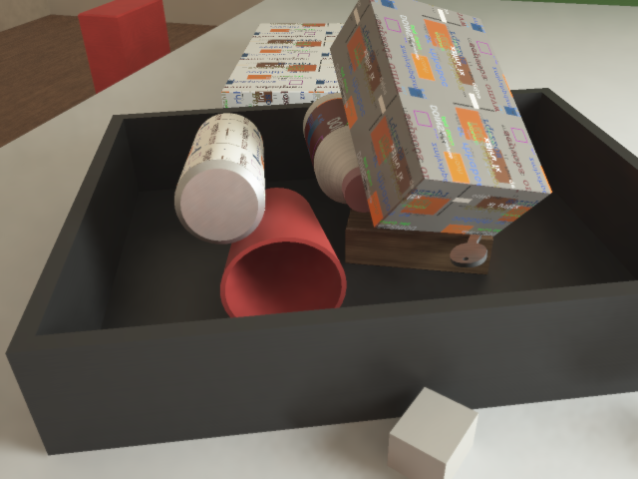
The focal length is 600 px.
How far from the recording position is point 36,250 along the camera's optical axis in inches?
19.28

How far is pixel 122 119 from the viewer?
20.61 inches

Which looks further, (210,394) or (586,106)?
(586,106)

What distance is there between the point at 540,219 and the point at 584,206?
36mm

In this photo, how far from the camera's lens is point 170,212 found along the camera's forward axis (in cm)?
53.1

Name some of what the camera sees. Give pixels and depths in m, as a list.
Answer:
- can [222, 181]: 0.346 m
- key [469, 252]: 0.408 m
- block [432, 437]: 0.298 m
- cup [282, 263]: 0.440 m

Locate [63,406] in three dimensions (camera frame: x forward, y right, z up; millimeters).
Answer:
(306, -130, -85)

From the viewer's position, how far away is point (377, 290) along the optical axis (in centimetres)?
43.2

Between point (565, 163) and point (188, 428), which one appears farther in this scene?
point (565, 163)

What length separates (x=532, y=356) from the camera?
326 millimetres

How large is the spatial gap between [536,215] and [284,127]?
233 millimetres

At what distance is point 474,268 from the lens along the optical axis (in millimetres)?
443

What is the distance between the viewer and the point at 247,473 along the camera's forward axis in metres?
0.313

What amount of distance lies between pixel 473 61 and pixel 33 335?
0.318 m

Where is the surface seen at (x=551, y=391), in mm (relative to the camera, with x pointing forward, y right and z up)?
(344, 133, -87)

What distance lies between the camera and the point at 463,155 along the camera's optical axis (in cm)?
35.5

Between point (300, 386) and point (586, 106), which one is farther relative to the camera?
point (586, 106)

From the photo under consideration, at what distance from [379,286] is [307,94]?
0.932 feet
